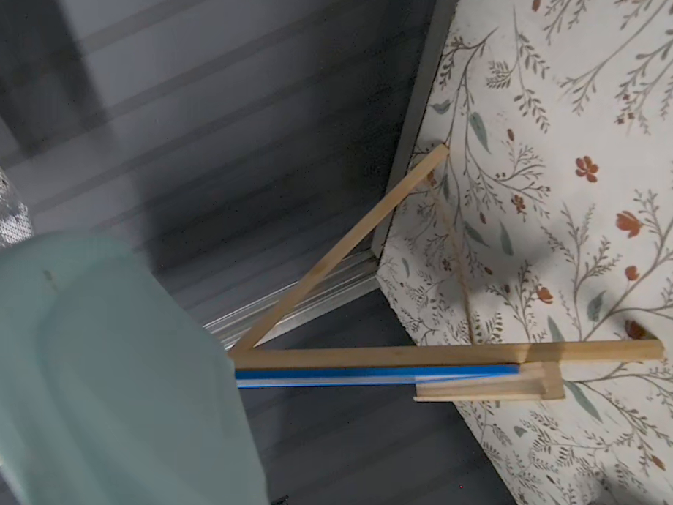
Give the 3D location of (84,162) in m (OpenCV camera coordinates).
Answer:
(-0.204, -0.070, 0.367)

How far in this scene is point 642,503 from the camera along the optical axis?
1.496 feet

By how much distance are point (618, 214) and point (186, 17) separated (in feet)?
0.99

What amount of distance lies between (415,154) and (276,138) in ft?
0.48

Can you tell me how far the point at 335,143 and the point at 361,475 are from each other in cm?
40.6

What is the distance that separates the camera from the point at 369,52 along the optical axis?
467mm

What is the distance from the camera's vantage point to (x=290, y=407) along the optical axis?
27.65 inches

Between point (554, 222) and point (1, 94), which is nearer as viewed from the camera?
point (1, 94)

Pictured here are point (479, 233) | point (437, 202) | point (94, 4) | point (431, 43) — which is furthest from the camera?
point (437, 202)

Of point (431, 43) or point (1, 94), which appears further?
point (431, 43)

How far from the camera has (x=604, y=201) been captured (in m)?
0.38

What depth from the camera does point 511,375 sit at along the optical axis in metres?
0.35

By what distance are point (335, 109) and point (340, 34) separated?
7.9cm

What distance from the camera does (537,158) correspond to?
16.17 inches

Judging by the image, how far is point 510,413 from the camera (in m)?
0.58

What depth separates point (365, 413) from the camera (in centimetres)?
70.8

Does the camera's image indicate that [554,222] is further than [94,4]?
Yes

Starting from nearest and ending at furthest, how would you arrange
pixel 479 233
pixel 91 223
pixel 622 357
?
pixel 622 357 → pixel 91 223 → pixel 479 233

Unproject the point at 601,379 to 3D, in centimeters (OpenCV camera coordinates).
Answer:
(19.2, 9.3, 44.0)

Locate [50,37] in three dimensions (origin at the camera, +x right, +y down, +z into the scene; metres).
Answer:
(-0.179, -0.127, 0.283)

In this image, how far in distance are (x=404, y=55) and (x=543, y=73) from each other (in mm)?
151

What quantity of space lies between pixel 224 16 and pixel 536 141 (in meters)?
0.24

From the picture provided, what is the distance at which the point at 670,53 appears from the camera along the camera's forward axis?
31.0cm
